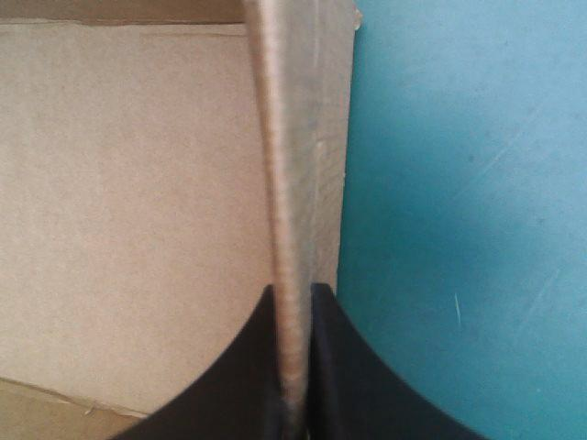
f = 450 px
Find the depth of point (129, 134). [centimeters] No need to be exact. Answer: Point (129, 134) sits about 19cm away.
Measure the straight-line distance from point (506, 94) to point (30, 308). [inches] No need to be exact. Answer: Around 9in, point to point.
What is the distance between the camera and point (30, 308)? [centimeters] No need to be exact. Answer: About 23cm from the camera.
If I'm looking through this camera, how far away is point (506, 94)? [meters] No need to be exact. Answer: Its depth is about 0.16m.
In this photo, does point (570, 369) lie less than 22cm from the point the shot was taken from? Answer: Yes
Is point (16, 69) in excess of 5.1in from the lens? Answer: Yes
